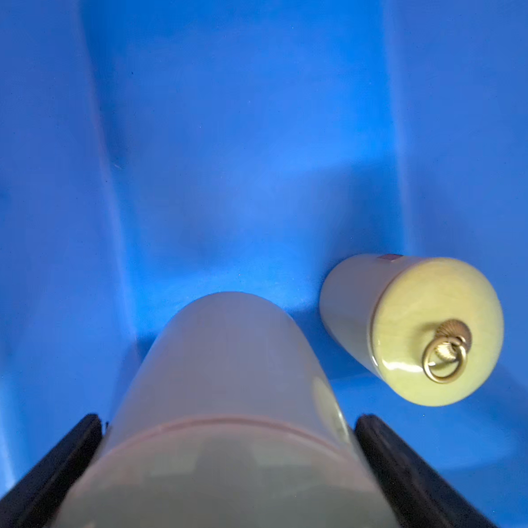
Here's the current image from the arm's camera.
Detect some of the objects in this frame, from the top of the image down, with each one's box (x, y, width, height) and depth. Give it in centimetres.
1. yellow cylinder with ring: [319, 254, 185, 152], 16.0 cm
2. yellow plastic object: [371, 258, 133, 148], 16.2 cm

